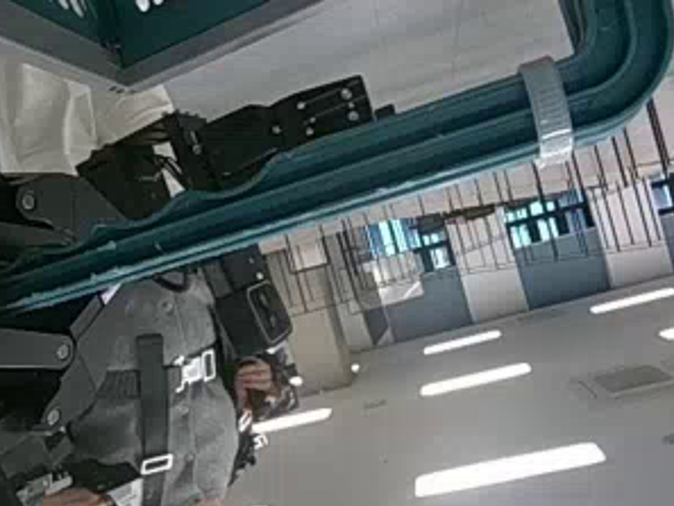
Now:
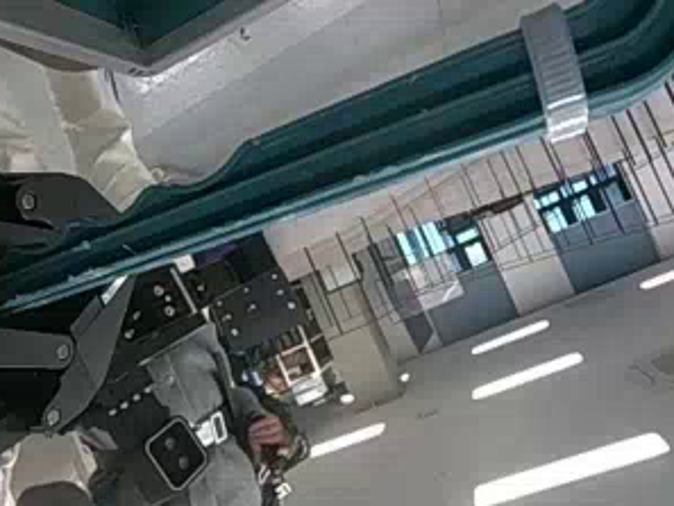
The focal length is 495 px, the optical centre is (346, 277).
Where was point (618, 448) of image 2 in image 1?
[557, 453]
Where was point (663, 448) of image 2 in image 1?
[599, 457]
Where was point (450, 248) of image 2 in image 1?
[416, 248]
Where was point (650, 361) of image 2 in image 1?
[593, 379]
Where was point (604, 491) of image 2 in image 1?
[541, 491]
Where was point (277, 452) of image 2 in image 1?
[265, 399]
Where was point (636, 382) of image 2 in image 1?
[579, 396]
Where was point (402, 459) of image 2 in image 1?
[346, 444]
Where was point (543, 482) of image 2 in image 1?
[483, 478]
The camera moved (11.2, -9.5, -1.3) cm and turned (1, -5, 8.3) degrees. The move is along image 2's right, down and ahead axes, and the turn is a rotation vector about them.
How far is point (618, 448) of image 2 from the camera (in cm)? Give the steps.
In image 1: (557, 453)
Lens distortion: small
Without the rotation = (557, 453) rotated by (-1, 5, -8.3) degrees = (637, 434)
Parallax in x = 637 - 618 = 19 px
Pixels from centre = 637 - 346 = 291 px
Depth = (focal length * move right - pixels from centre * move ahead) / parallax = (495 * 11.2 - 291 * (-1.3)) / 19 = (5544 - (-378.3)) / 19 = 5922.3 / 19 = 311.7 cm
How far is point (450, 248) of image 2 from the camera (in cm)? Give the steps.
In image 1: (416, 248)
Lens distortion: small
Without the rotation = (416, 248) rotated by (-1, 5, -8.3) degrees = (456, 243)
Parallax in x = 456 - 450 = 6 px, too small to triangulate
Depth by eye ≈ 767.9 cm
